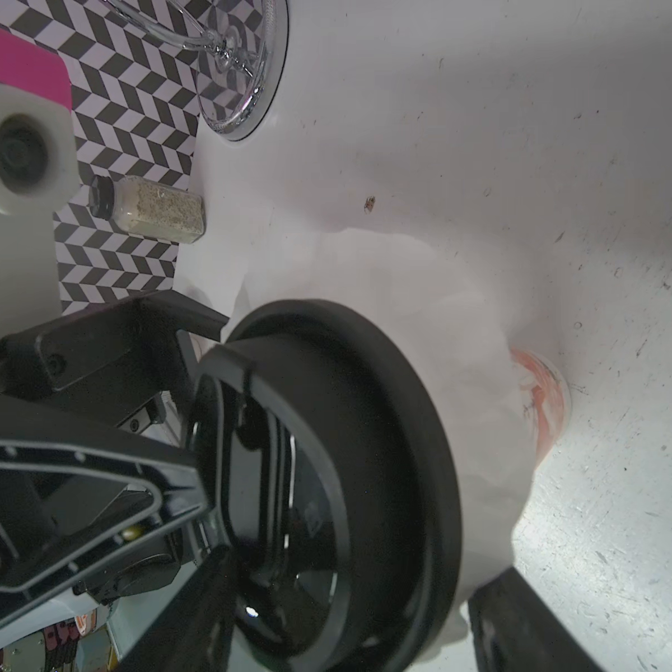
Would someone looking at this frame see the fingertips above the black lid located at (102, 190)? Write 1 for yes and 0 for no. 0.
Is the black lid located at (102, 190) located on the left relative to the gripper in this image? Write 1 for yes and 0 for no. 1
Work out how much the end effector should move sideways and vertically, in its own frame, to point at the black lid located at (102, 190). Go 0.233 meters to the left and 0.046 meters up.
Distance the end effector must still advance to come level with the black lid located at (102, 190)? 0.364 meters or so.
